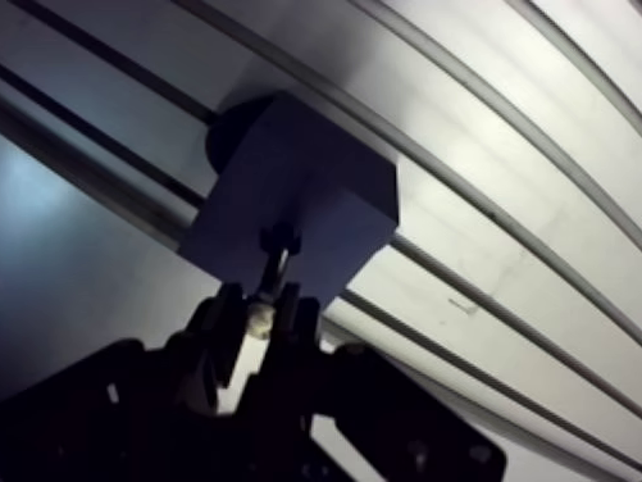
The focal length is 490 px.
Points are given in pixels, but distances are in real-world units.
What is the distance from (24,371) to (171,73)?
311 millimetres

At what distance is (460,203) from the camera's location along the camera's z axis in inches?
10.64

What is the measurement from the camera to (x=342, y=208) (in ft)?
0.665

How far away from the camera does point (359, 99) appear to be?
0.814ft

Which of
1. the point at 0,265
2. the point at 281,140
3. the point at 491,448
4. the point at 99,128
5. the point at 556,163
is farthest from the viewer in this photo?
the point at 0,265

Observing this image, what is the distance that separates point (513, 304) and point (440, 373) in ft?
0.251

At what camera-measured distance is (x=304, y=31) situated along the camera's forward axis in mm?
233

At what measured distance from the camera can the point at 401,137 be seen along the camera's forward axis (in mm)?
261

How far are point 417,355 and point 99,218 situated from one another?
0.758 feet

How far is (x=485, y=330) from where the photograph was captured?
311 mm

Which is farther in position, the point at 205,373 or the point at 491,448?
the point at 205,373

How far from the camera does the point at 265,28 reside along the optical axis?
0.235m

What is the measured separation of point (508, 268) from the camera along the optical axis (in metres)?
0.287

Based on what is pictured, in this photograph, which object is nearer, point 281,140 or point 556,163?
point 281,140

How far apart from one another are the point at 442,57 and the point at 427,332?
0.575 feet

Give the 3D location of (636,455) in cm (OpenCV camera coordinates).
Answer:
(30.3, 20.8, 37.0)

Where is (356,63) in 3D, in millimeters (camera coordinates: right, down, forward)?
(18, -91, 239)

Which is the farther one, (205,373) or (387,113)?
(387,113)

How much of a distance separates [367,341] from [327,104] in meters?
0.162

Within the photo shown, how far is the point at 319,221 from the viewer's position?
0.678 feet

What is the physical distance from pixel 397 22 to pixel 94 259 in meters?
0.239

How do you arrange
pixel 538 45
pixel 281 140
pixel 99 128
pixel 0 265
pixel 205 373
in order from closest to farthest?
pixel 205 373, pixel 281 140, pixel 538 45, pixel 99 128, pixel 0 265

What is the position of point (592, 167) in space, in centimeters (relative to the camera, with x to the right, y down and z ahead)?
(15.5, -4.3, 24.8)
